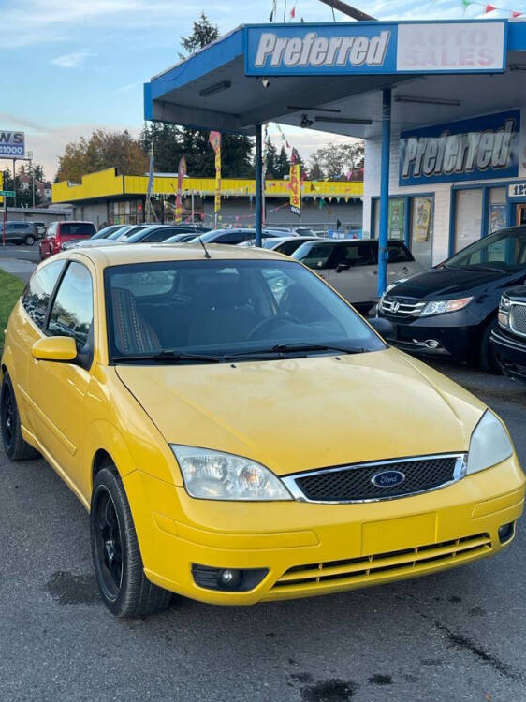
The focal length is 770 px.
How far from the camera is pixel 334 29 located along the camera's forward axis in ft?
34.1

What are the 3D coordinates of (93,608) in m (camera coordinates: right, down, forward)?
(-0.77, 1.17, 3.48)

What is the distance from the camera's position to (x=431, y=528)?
9.87ft

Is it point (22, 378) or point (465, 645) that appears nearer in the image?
point (465, 645)

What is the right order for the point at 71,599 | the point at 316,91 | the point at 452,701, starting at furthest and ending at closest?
the point at 316,91 → the point at 71,599 → the point at 452,701

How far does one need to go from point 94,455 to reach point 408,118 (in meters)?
14.3

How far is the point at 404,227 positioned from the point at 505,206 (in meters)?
3.36

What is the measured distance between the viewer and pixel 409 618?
3386mm

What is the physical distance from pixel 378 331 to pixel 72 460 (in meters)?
2.04

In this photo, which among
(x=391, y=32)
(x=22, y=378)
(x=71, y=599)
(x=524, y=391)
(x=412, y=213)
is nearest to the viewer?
(x=71, y=599)

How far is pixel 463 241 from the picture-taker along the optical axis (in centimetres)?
1618

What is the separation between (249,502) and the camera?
114 inches

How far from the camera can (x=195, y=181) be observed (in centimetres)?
4826

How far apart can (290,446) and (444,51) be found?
8.52m

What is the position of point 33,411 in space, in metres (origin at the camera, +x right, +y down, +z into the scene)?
(-1.44, 0.38, 4.80)

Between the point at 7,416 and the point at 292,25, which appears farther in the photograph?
the point at 292,25

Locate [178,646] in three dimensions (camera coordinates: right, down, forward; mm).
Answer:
(-347, 1210, 3147)

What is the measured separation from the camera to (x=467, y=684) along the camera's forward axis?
289cm

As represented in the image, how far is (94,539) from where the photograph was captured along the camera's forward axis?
356cm

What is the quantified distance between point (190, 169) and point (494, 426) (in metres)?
70.8

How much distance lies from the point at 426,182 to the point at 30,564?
1480 cm

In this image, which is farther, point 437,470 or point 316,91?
point 316,91

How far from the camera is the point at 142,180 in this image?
166 ft
